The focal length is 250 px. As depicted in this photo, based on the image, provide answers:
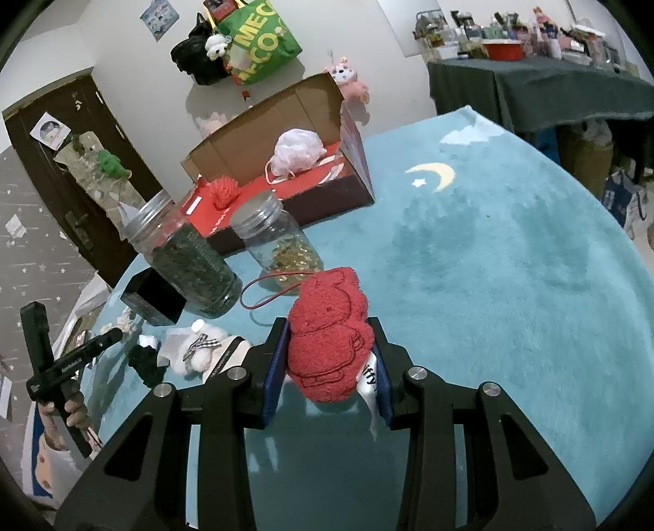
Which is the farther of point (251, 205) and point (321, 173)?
point (321, 173)

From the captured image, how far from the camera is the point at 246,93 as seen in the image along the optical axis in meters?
1.053

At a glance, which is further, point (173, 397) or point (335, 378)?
point (335, 378)

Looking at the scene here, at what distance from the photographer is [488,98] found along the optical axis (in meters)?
0.485

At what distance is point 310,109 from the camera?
1.305 feet

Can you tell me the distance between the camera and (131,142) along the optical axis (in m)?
1.241

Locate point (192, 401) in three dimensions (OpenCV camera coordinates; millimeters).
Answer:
(-43, 46, 65)

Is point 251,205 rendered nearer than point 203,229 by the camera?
Yes

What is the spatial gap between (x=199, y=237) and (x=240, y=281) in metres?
0.064

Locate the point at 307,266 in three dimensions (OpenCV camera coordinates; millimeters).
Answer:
(-14, 5, 196)

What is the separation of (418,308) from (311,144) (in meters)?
0.325

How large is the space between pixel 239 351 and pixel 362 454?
11.2 centimetres

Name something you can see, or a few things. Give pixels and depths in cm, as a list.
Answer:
- red plush toy [329,334]: 9.9 cm

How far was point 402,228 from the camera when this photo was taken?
0.203 m

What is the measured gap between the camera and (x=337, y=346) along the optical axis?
3.72 inches

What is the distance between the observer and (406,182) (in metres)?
0.251

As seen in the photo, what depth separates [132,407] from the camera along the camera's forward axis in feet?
0.613

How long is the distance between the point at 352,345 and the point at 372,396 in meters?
0.023
